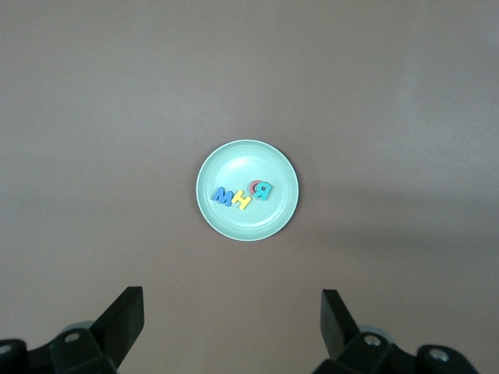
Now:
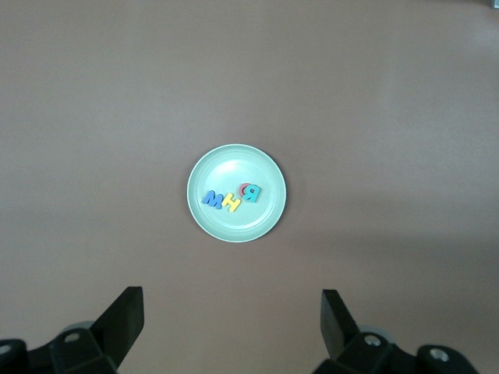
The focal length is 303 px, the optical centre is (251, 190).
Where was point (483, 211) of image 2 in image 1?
out of view
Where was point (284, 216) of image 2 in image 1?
[295, 215]
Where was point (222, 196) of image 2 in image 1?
[232, 193]
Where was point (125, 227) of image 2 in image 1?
[133, 222]
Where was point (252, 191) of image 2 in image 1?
[263, 188]
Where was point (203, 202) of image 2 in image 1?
[212, 198]
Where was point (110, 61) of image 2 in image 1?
[118, 51]
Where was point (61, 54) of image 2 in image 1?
[68, 42]
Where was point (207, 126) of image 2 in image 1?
[217, 120]
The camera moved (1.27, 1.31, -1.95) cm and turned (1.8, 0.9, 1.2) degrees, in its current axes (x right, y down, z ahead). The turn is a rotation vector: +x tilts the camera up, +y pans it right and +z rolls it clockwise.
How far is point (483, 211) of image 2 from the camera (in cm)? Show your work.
Same point in image 1: out of view, so can't triangulate
Estimated depth: about 61.4 cm
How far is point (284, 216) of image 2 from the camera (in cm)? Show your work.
Same point in image 1: (295, 215)
Lens distortion: small
With the camera's turn undone = (295, 215) rotated by (-1.8, -0.9, -1.2) degrees = (291, 224)
Parallax in y = 224 - 216 = 8 px, too small to triangulate
Estimated depth: about 63.2 cm
